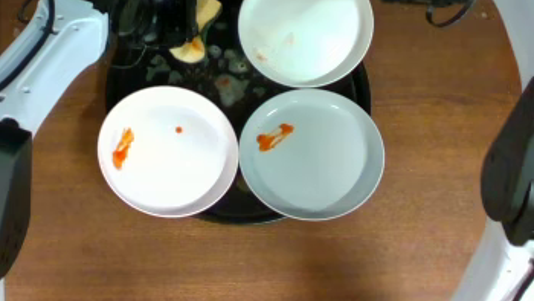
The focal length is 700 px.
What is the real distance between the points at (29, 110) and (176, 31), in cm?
31.1
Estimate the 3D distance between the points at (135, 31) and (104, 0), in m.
0.13
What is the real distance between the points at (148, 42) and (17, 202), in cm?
34.6
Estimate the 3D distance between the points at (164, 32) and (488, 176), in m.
0.39
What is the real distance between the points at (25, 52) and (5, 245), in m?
0.15
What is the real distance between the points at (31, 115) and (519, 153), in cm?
36.4
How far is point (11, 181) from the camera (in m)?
0.48
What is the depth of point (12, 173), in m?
0.48
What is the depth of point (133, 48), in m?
0.84
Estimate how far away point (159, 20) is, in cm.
79.4
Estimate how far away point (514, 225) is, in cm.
53.6
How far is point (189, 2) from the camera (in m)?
0.81
